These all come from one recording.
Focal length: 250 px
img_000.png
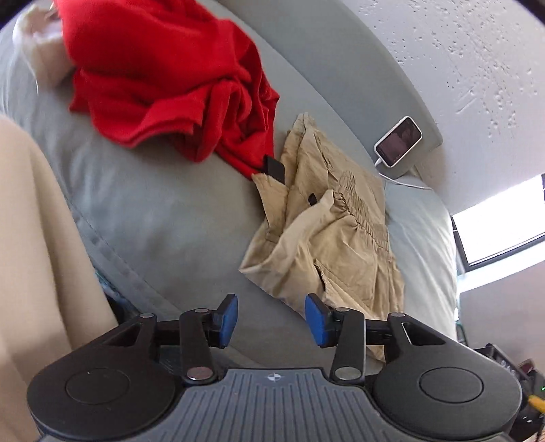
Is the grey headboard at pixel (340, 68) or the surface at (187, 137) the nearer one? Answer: the surface at (187, 137)
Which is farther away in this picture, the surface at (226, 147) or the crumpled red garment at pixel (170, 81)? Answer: the surface at (226, 147)
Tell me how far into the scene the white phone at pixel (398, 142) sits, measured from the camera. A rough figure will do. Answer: 62 centimetres
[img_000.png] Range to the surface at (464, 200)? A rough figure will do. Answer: 80 centimetres
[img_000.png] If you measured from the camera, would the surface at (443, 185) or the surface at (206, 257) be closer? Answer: the surface at (206, 257)
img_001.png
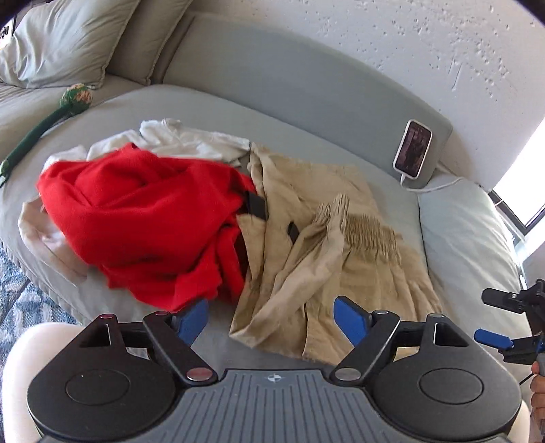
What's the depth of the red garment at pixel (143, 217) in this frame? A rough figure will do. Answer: 16 centimetres
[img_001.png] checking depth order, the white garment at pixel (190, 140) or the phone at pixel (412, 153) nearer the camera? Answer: the white garment
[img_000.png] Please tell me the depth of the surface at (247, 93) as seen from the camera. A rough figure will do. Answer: 18 centimetres
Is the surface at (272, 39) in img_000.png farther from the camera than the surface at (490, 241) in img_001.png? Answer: yes
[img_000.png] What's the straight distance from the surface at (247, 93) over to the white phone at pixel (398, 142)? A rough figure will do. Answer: 60 centimetres
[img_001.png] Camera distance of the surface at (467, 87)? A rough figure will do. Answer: 53 centimetres
